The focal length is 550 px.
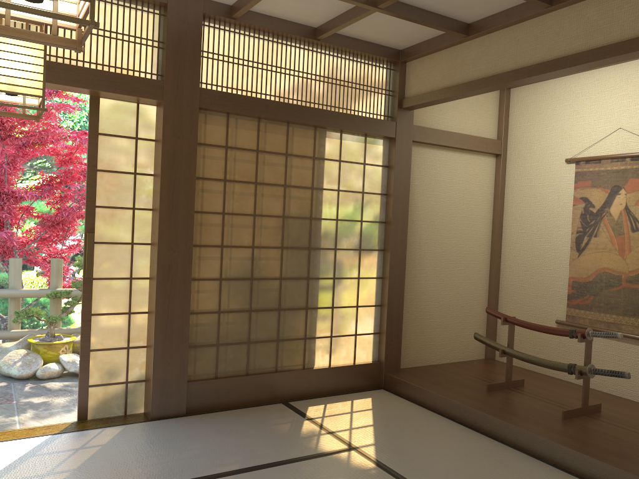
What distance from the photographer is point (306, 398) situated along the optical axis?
4504mm

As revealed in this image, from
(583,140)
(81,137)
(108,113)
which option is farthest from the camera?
(81,137)

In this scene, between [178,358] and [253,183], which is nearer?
[178,358]

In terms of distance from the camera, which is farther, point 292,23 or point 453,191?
point 453,191

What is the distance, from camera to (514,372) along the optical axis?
5.17 m

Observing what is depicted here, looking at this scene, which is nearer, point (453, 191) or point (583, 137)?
point (583, 137)

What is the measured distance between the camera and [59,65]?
3.48m

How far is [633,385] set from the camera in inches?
176

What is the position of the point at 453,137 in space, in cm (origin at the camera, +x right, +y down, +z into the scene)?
(127, -97, 523)

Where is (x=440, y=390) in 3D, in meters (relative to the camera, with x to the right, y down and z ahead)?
(0.98, 1.22, 4.49)

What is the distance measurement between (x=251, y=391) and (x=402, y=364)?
1539 millimetres

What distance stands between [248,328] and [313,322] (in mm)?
591

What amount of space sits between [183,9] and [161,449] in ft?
9.60

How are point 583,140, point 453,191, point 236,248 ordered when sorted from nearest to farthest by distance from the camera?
point 236,248 → point 583,140 → point 453,191

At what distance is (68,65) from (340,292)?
267 cm

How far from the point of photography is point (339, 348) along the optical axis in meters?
4.78

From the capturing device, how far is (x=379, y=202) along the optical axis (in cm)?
493

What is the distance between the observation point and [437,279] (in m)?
5.31

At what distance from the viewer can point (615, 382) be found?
459 centimetres

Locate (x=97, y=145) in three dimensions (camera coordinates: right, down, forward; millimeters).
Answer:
(-1520, -648, 3793)

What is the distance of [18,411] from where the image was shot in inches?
166

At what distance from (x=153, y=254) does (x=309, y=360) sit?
62.3 inches

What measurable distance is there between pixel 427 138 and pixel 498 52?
1186 millimetres
